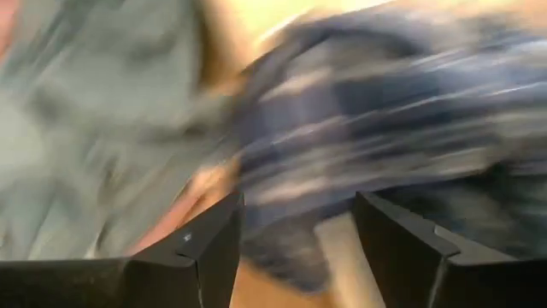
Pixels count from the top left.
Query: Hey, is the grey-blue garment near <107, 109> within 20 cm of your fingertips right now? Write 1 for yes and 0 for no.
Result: 0
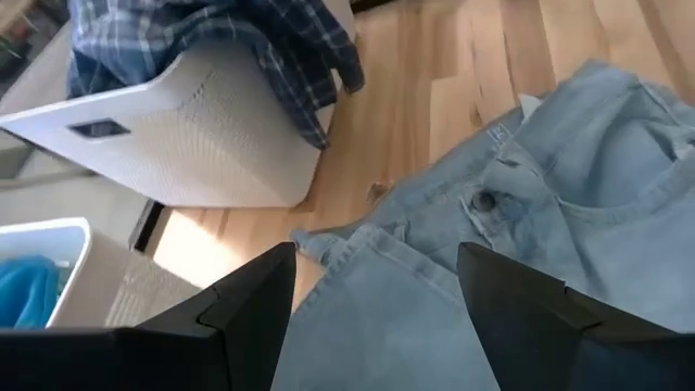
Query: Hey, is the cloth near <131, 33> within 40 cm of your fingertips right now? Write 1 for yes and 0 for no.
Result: 1
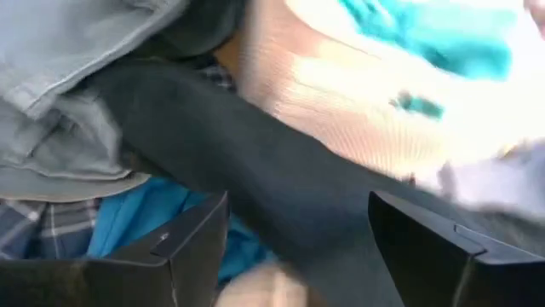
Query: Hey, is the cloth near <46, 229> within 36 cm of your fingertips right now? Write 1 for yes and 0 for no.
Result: 1
